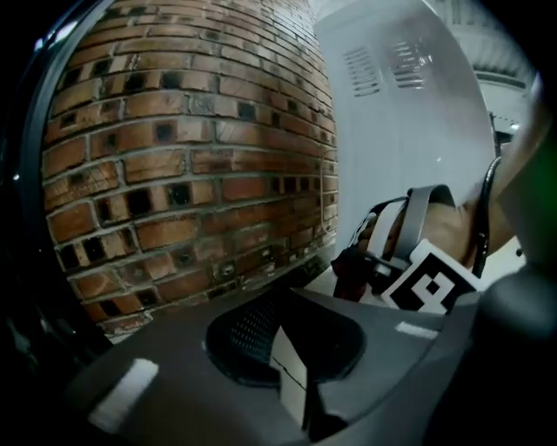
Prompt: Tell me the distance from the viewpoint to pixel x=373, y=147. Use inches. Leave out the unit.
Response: 6.8

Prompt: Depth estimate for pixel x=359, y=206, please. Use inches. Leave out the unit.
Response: 8.6

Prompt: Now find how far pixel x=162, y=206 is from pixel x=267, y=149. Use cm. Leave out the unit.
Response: 25.9

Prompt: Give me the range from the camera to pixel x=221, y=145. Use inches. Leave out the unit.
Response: 9.1

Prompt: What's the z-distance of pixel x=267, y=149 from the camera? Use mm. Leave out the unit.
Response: 298

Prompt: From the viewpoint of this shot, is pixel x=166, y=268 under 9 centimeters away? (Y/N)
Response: N

